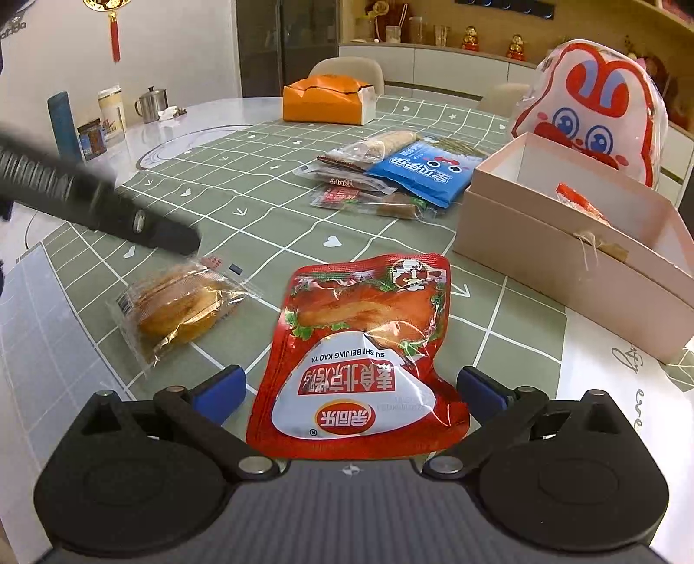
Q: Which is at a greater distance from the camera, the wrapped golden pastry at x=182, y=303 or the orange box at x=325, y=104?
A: orange box
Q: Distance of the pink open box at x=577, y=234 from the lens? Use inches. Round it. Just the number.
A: 6
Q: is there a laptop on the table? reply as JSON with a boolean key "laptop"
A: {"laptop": false}
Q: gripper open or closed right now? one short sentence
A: The gripper is open.
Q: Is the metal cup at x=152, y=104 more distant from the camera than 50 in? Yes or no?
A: no
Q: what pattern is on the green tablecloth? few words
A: white grid lines with hearts and arrows
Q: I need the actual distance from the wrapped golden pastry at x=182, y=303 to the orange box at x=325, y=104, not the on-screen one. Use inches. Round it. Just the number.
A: 19
